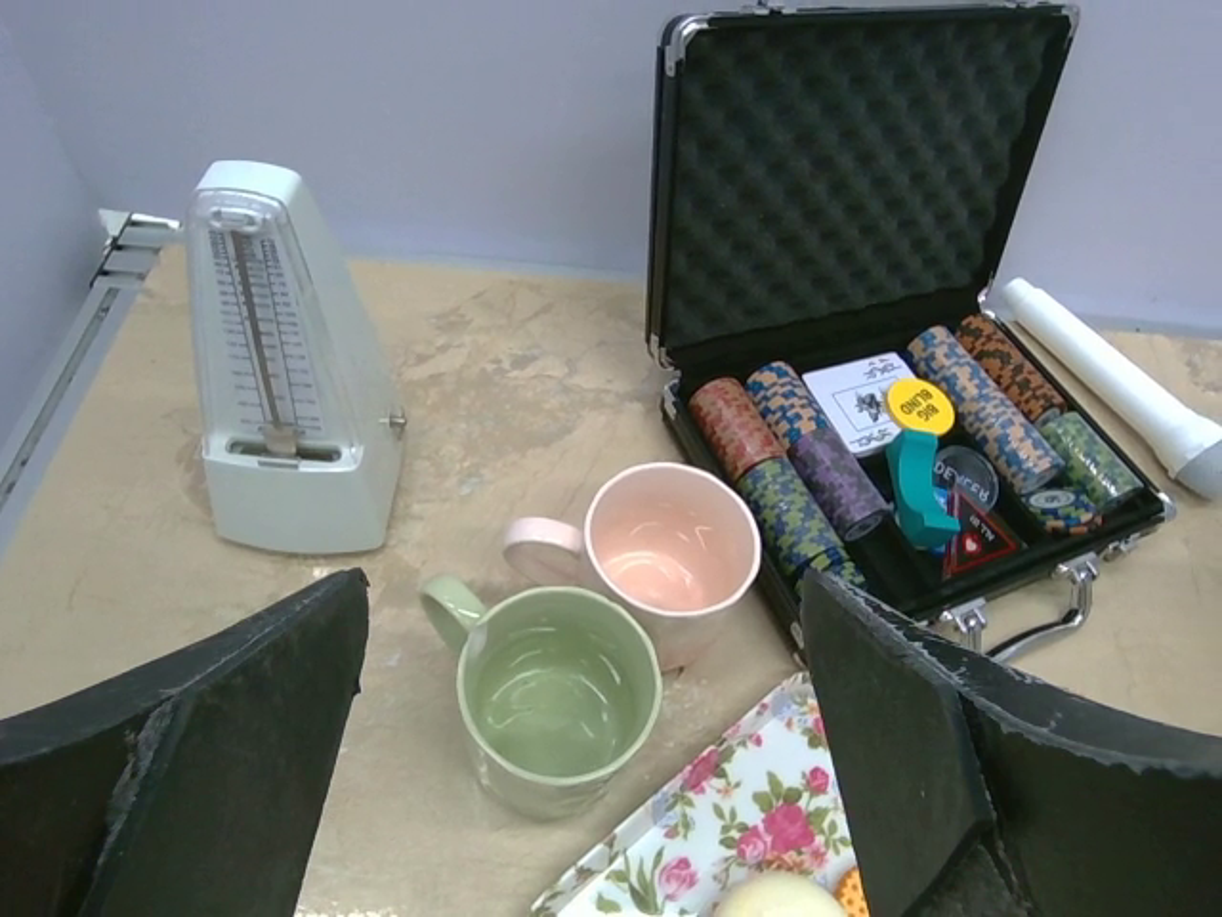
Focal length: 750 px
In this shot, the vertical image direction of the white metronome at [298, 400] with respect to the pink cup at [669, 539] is up.
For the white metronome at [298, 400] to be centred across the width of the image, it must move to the right.
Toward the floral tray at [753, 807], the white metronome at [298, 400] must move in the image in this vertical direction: down.
